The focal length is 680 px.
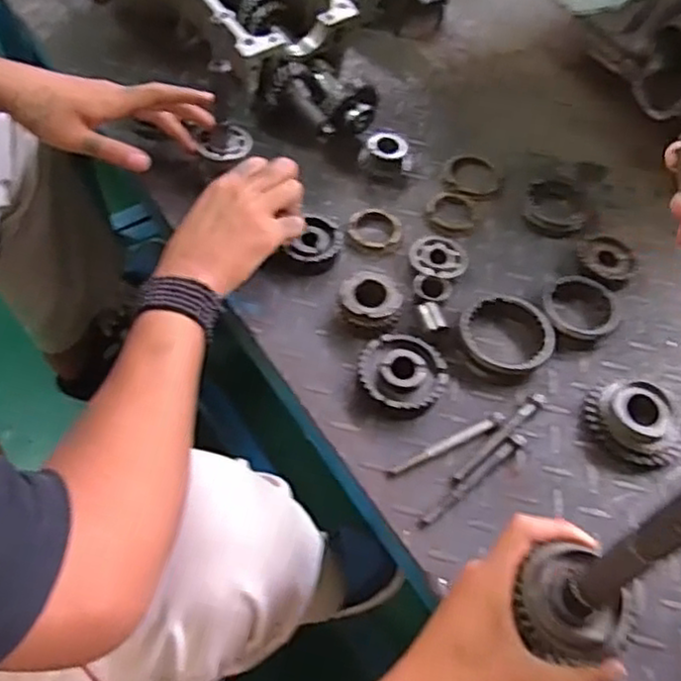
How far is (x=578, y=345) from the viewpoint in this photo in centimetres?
59.7

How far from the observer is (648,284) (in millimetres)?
646

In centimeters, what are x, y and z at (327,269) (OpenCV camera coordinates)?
(-1.2, -6.6, 61.9)

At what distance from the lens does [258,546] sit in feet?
1.43

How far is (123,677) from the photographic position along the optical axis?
0.44 m

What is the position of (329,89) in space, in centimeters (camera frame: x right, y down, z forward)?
(-1.2, -26.5, 70.4)

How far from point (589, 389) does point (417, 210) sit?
246 mm

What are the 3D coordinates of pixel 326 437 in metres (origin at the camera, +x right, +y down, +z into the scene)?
(-0.011, 0.074, 0.541)

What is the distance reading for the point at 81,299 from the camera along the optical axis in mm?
945

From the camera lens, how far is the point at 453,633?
1.346 ft

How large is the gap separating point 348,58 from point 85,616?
0.68m

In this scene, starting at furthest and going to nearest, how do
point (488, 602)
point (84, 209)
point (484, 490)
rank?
point (84, 209) → point (484, 490) → point (488, 602)

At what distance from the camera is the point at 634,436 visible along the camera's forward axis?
52.2cm

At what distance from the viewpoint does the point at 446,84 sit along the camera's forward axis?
0.80 meters

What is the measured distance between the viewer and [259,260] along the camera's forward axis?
575 mm

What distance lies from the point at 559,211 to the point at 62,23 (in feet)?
1.97

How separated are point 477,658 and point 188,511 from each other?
19.0cm

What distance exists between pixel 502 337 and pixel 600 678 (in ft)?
0.94

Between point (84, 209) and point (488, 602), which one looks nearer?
point (488, 602)

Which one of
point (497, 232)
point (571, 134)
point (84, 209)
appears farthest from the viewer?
point (84, 209)

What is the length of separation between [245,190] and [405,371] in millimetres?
203

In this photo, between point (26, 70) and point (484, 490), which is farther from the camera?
point (26, 70)

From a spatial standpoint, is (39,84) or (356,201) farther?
(356,201)
